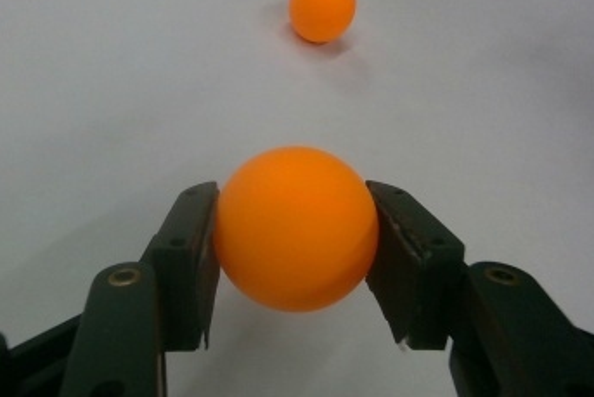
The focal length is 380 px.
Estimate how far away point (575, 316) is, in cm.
16.4
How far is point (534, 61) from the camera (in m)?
0.28
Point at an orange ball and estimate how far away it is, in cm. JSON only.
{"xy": [297, 229], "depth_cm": 7.4}
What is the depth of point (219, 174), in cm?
16.7
